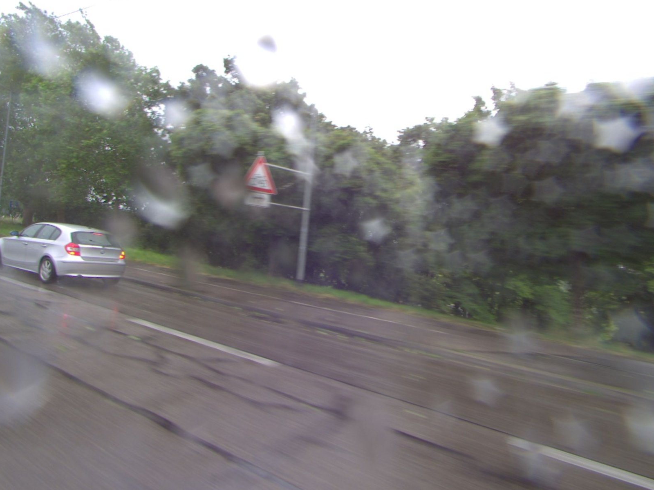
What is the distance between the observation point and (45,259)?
374 inches

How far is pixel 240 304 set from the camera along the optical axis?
9823 mm

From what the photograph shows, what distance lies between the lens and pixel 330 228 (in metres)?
14.1

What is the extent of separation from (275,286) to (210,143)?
188 inches

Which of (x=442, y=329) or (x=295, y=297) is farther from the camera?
(x=295, y=297)

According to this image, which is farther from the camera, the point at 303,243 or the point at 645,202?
the point at 303,243

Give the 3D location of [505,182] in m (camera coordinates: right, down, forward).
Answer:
(4.54, -1.52, 10.26)

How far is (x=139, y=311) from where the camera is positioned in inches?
309

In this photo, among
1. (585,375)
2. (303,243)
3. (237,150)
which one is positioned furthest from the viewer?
(237,150)

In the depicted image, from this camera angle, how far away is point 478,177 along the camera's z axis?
971 cm

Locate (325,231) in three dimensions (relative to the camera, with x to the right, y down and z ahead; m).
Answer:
(-0.06, -0.44, 14.06)

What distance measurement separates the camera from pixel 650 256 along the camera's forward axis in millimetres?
9295

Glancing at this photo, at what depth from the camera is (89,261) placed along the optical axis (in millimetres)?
9198

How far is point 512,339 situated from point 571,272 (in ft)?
11.1

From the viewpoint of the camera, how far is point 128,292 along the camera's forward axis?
9851mm

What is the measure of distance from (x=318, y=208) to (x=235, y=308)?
215 inches

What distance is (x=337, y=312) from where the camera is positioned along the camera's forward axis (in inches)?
396

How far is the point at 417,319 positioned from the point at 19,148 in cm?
3136

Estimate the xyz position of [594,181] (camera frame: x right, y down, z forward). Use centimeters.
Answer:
(540, -123, 815)

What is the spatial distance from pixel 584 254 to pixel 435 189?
3.96 m

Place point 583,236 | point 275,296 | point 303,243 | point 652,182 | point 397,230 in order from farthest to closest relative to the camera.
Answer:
point 397,230
point 303,243
point 275,296
point 583,236
point 652,182

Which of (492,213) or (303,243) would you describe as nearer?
(492,213)

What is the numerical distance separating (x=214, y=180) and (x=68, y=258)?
676cm
